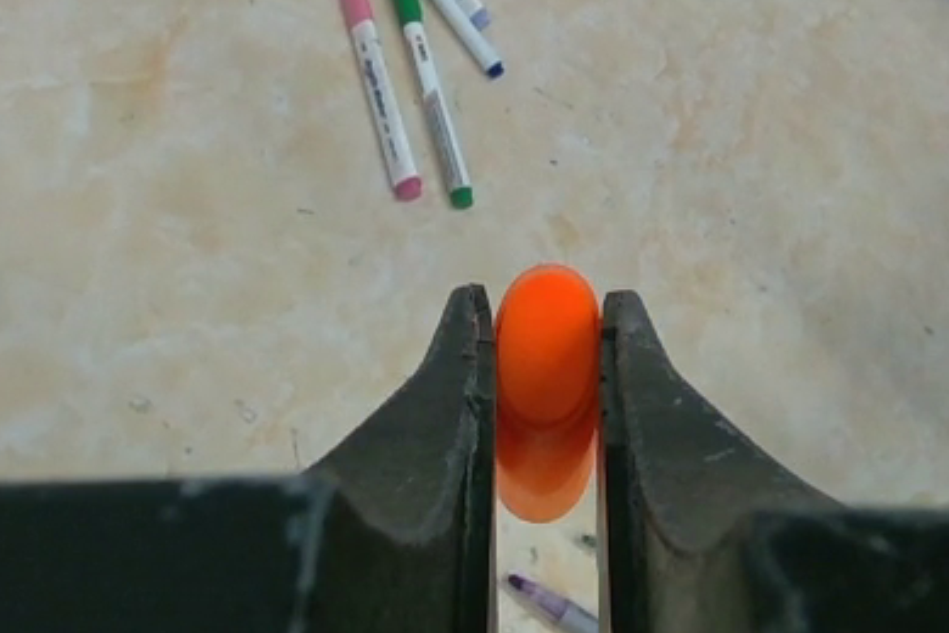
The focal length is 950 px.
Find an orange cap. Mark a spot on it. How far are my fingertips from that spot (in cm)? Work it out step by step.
Where the fingertips would meet: at (558, 316), depth: about 14.9 cm
Orange cap: at (543, 376), depth: about 12.6 cm
Forward = object depth - fingertip depth = 12.6 - 14.9 = -2.3 cm
Right of the fingertips: about -0.2 cm
Down from the fingertips: about 0.5 cm
Straight-line distance = sqrt(forward^2 + right^2 + down^2) = sqrt((-2.3)^2 + (-0.2)^2 + 0.5^2) = 2.4 cm
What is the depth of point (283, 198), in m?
0.41
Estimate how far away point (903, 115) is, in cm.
63.6
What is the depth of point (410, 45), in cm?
47.2
